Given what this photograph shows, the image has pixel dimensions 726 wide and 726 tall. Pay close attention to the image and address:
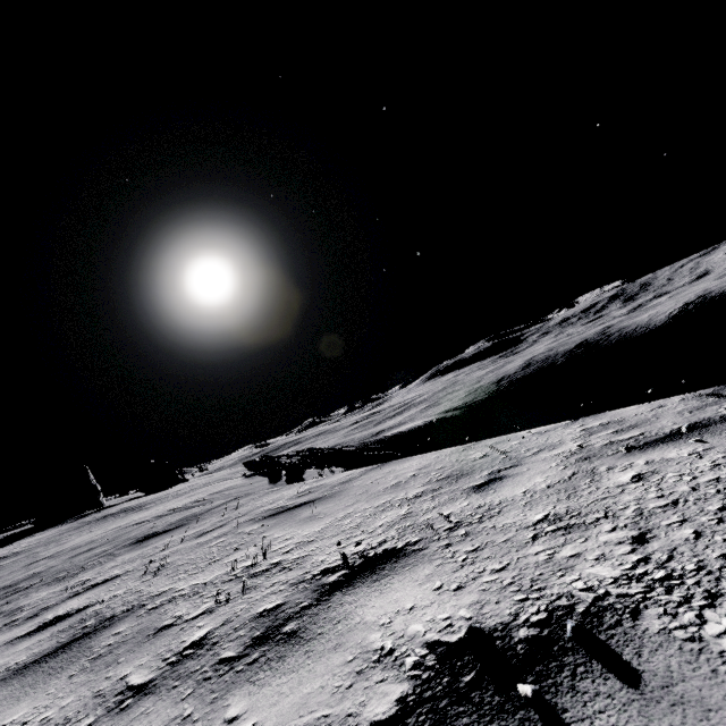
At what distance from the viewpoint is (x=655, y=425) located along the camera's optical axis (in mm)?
2873

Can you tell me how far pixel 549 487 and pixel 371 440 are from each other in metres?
54.5

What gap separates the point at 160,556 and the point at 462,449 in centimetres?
404

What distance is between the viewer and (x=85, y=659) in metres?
2.06

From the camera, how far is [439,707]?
88cm

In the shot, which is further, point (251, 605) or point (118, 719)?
point (251, 605)

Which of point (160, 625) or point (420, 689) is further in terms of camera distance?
point (160, 625)

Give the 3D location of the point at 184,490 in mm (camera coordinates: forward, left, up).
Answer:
(26469, 13028, -9305)

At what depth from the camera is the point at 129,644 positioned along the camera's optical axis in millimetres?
2014

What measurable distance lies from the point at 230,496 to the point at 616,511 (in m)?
14.4

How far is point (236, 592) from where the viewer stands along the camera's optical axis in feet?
7.19

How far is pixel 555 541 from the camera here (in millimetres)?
1455

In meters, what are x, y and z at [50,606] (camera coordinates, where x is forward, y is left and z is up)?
(3.96, 3.41, -2.66)

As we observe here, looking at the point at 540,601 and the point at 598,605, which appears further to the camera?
the point at 540,601

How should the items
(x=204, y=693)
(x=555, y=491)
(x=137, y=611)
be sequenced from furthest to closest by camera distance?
(x=137, y=611) → (x=555, y=491) → (x=204, y=693)

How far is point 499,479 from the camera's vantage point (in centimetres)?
284

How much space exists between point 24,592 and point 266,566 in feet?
21.3

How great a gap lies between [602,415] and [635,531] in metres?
3.13

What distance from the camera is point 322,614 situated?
4.98 feet

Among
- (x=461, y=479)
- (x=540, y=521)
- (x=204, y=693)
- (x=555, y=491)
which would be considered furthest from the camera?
(x=461, y=479)

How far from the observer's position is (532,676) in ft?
2.81

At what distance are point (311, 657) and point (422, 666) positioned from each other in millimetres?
455

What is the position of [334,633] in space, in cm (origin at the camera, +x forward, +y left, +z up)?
(135, 11, -101)
